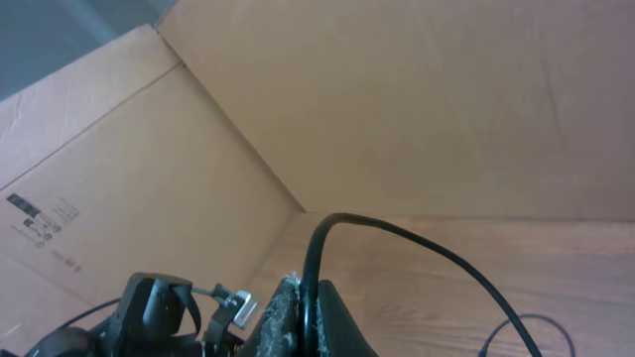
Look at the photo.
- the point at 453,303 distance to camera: 64 centimetres
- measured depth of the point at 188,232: 98 centimetres
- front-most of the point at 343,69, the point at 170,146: the point at 343,69
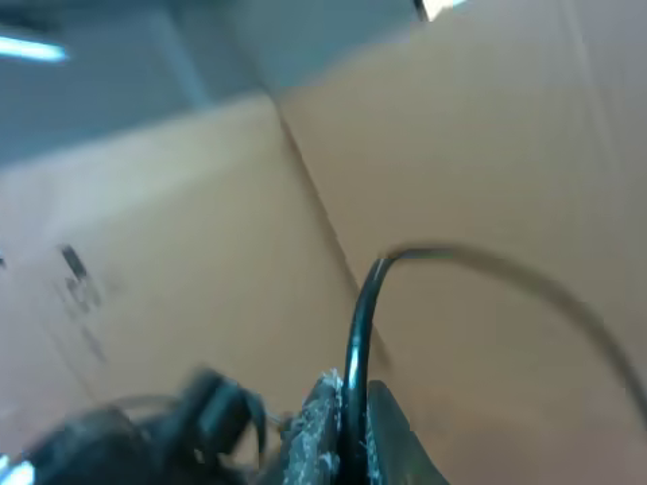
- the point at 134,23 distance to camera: 327 centimetres
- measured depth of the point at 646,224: 52 centimetres
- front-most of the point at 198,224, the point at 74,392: the point at 74,392
